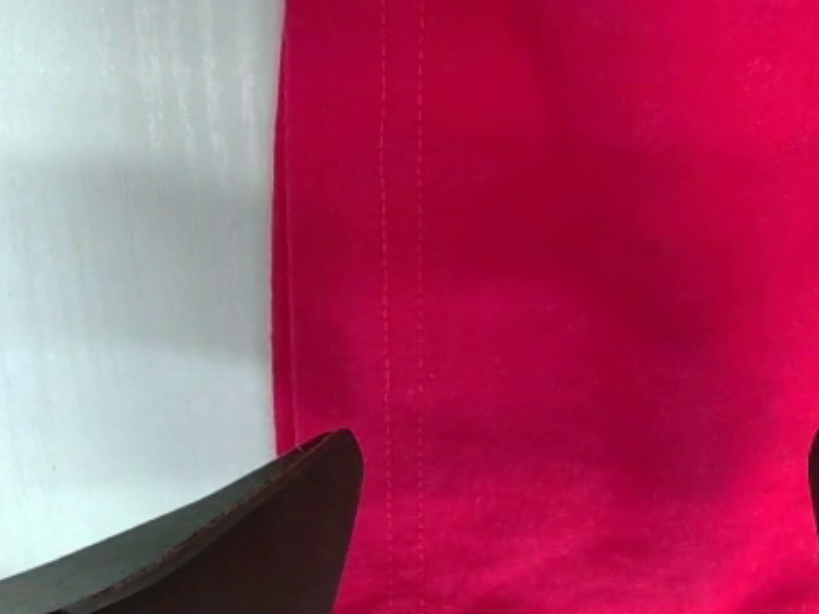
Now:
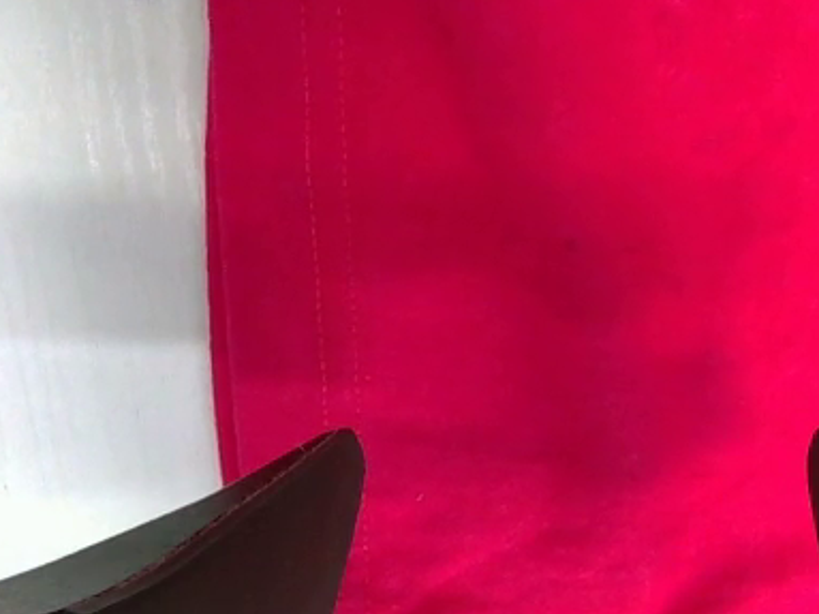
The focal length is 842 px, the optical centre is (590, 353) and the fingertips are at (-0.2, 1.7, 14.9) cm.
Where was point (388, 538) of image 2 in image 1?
[442, 538]
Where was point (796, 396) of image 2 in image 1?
out of view
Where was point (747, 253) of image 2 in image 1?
out of view
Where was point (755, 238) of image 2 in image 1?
out of view
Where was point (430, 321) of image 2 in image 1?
[499, 321]
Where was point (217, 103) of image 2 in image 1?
[286, 84]
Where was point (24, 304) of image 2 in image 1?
[78, 286]
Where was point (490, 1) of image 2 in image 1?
out of view
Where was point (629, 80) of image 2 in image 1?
[722, 75]
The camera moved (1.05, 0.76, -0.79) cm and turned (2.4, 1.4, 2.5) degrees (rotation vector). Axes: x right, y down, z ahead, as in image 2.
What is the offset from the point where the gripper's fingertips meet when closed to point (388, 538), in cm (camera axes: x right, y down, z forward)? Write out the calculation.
Same point in image 1: (442, 538)
Lens distortion: small
With the camera's turn undone = (442, 538) rotated by (-2.4, -1.4, -2.5) degrees = (428, 583)
Parallax in y = 583 − 538 = 45 px
Pixels from centre = 583 − 353 = 230 px
Depth = (focal length × move down − pixels from centre × move ahead) ÷ parallax = (842 × 0.76 − 230 × (-0.79)) ÷ 45 = (639.92 − (-181.7)) ÷ 45 = 821.62 ÷ 45 = 18.3 cm
Right of the camera = (x − centre x) × depth ÷ focal length = (388 − 590) × 18.3 ÷ 842 = -4.4 cm
Down from the camera = (y − centre y) × depth ÷ focal length = (538 − 353) × 18.3 ÷ 842 = 4.0 cm
From the fingertips = (right, down, depth) − fingertips = (-4.4, 4.0, 18.3) − (-0.2, 1.7, 14.9) = (-4.2, 2.3, 3.4) cm
Between the fingers? no
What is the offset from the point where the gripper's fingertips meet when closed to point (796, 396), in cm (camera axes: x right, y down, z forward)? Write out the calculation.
Same point in image 1: out of view, so can't triangulate
Depth by eye ≈ 18.6 cm
Right of the camera = (x − centre x) × depth ÷ focal length = (796 − 590) × 18.6 ÷ 842 = 4.6 cm
Down from the camera = (y − centre y) × depth ÷ focal length = (396 − 353) × 18.6 ÷ 842 = 0.9 cm
From the fingertips = (right, down, depth) − fingertips = (4.6, 0.9, 18.6) − (-0.2, 1.7, 14.9) = (4.8, -0.8, 3.7) cm
Between the fingers? no
